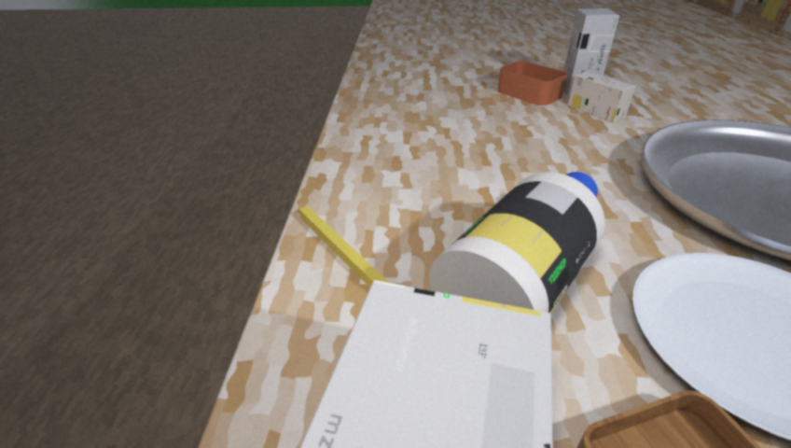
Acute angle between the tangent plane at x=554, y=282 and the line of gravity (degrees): 26
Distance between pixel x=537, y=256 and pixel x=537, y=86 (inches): 15.3
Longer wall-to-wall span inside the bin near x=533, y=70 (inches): 3.0
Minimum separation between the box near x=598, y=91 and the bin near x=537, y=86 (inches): 0.8
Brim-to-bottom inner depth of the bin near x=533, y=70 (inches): 1.2
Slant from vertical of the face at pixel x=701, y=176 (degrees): 90
